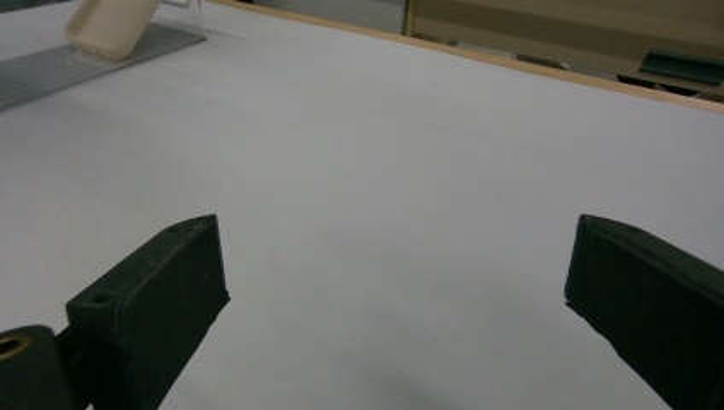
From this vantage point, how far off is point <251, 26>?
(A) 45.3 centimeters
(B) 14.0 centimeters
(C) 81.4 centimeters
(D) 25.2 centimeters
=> A
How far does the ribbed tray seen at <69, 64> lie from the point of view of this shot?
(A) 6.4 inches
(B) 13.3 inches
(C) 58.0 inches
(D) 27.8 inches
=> B
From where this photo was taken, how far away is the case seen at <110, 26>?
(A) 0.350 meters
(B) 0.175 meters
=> A
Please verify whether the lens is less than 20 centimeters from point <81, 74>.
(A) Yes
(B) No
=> B
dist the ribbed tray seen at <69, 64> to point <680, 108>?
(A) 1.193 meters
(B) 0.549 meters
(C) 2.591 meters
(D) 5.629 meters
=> B
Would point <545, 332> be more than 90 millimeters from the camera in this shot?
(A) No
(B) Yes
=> B
